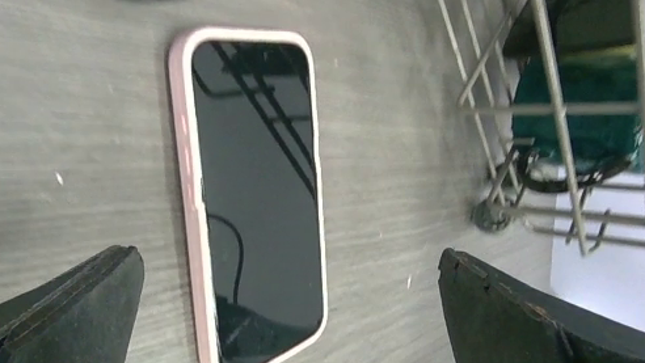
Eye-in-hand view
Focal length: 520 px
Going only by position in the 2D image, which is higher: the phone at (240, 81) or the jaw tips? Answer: the phone at (240, 81)
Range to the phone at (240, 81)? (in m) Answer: 0.213
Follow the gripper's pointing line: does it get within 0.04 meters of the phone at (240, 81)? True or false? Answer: true
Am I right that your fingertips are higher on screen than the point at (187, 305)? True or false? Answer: true
